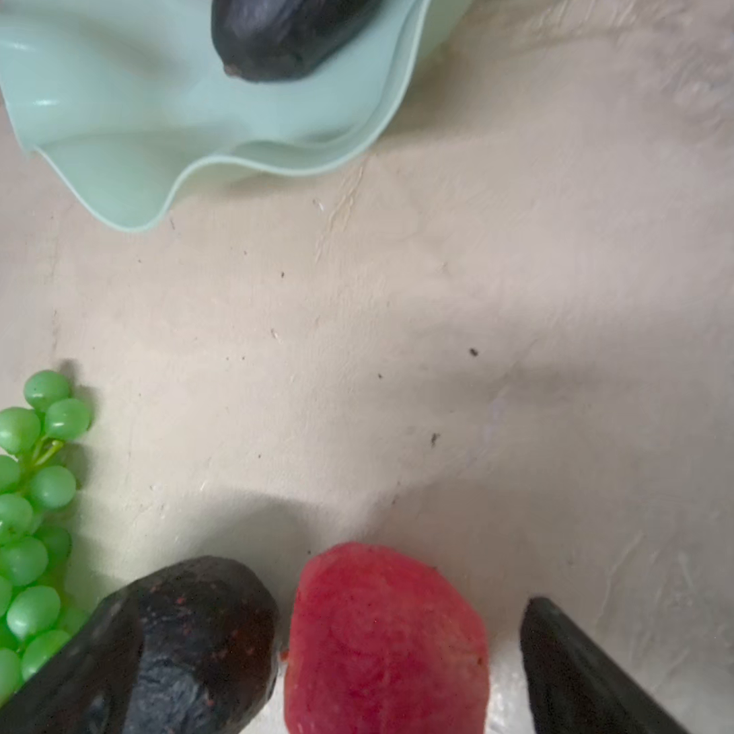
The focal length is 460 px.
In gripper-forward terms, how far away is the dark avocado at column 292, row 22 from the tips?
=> About 13.6 centimeters.
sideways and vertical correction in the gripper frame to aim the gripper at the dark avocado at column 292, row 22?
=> Go 1.1 centimeters to the left and 11.9 centimeters up.
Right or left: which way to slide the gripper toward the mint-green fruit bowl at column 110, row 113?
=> Left.
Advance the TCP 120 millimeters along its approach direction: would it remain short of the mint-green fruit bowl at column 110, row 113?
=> yes
